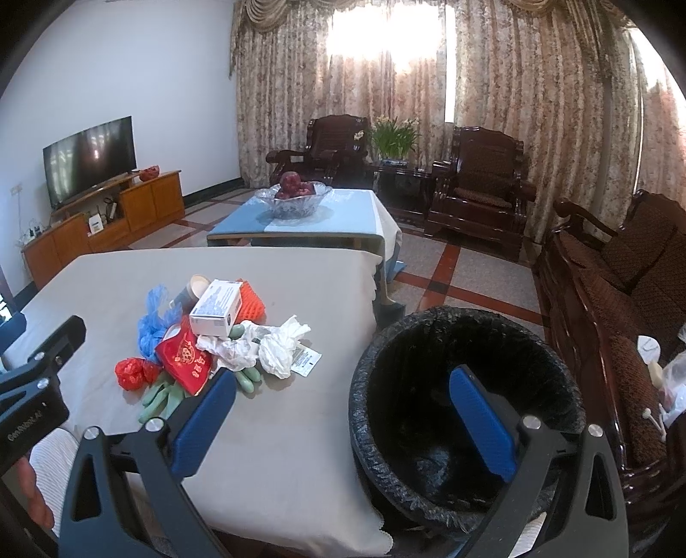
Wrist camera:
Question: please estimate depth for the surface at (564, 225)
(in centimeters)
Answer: 133.6 centimeters.

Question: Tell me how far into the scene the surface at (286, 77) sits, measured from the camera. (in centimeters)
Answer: Its depth is about 258.2 centimeters.

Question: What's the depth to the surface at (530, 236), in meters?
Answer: Roughly 2.251 meters from the viewpoint.

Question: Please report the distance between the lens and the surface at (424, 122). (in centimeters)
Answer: Around 223.3 centimeters.

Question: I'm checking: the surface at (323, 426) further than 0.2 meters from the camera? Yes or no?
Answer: yes

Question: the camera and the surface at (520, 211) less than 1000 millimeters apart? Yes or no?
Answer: no

